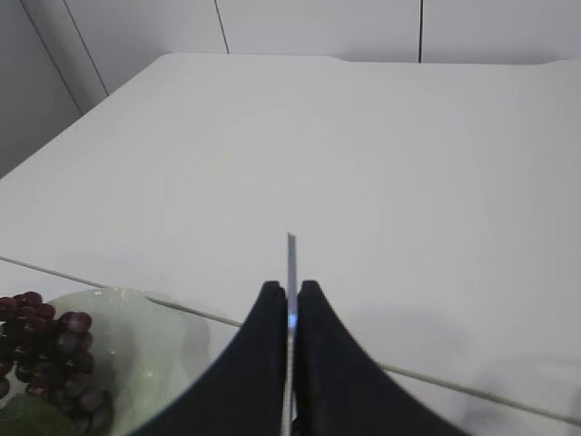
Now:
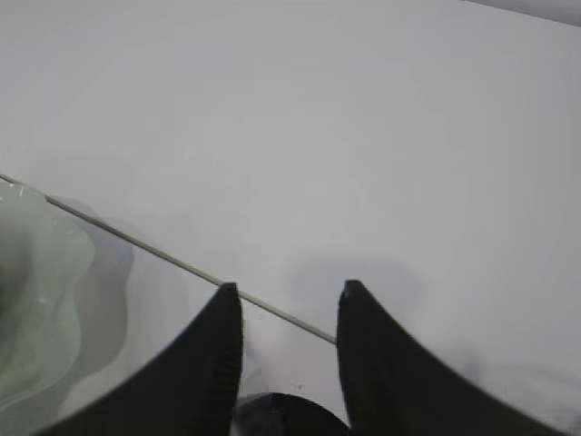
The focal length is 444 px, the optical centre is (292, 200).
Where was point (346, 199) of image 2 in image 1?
[364, 255]
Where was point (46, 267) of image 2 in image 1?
[149, 347]
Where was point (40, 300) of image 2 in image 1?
[147, 374]
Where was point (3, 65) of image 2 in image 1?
[74, 196]
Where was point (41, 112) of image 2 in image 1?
[113, 228]
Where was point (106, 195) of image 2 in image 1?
[178, 285]
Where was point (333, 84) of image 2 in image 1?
[337, 162]
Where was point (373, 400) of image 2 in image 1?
on the gripper
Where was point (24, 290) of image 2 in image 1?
[134, 369]
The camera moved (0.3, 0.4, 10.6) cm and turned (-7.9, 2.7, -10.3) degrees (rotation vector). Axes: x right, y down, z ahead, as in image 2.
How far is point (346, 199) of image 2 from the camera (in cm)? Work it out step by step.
Match in image 1: (364, 255)
Lens distortion: small
With the camera's turn undone = (364, 255) rotated by (7.9, -2.7, 10.3) degrees = (337, 204)
Disparity in x = 337 − 346 = -9 px, too small to triangulate
Estimated depth ≈ 38.9 cm
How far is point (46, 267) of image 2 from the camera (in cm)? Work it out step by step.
Match in image 1: (149, 347)
Lens distortion: small
With the camera's turn undone = (149, 347) rotated by (7.9, -2.7, 10.3) degrees = (112, 255)
Disparity in x = 112 − 46 = 66 px
Pixels from centre = 112 − 292 = -180 px
Depth = (focal length × move right − pixels from centre × move ahead) ÷ disparity = (444 × 0.3 − (-180) × 10.6) ÷ 66 = (133.2 − (-1908)) ÷ 66 = 2041.2 ÷ 66 = 30.9 cm
